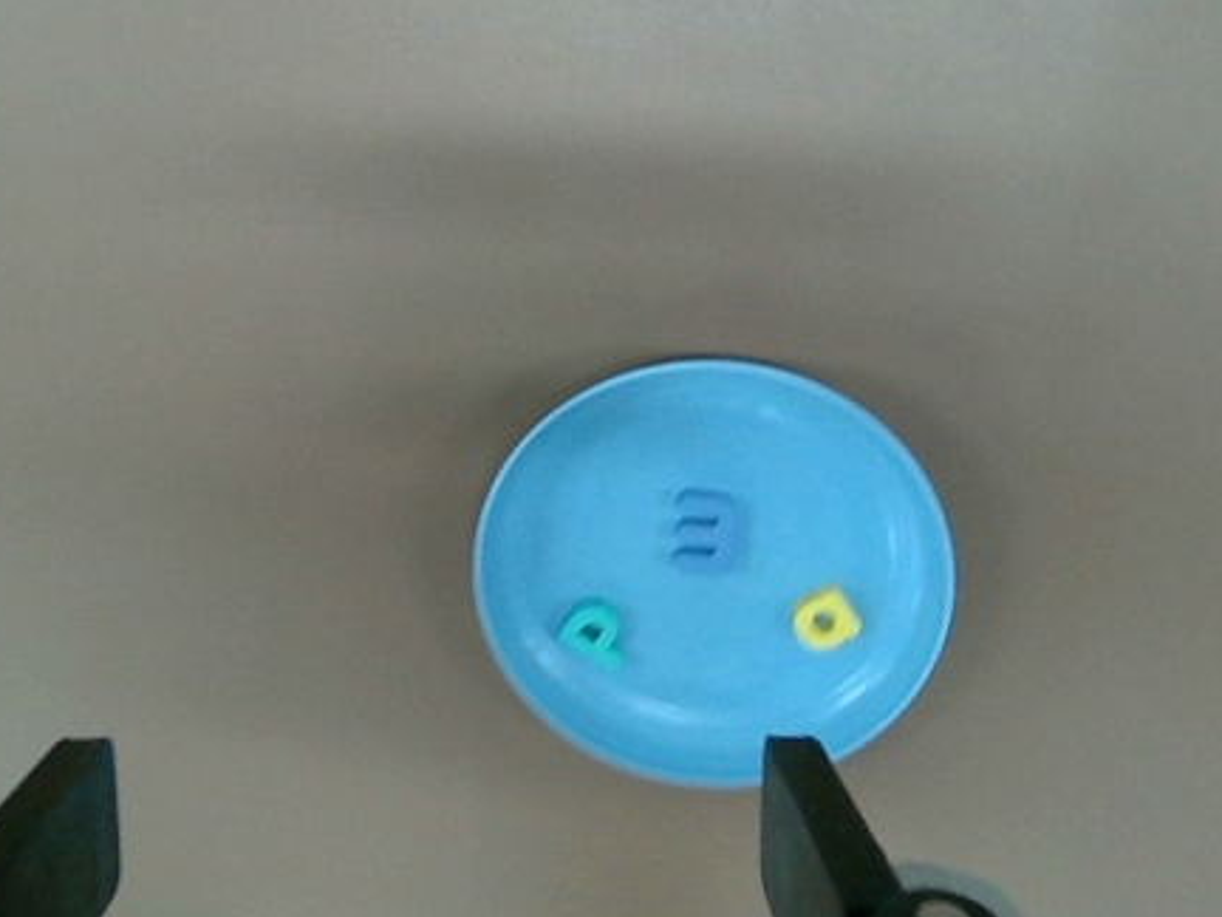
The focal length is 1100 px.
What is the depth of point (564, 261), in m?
0.449
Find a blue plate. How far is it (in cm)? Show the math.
Pixel: (714, 567)
Endpoints: (476, 573), (951, 573)
Apparent span = 951 - 476 = 475 px
True span ~ 19.6 cm
Depth = focal length * true span / apparent span = 1100 * 19.6 / 475 = 45.4 cm
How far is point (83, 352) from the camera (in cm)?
49.6
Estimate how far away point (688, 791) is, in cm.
51.3
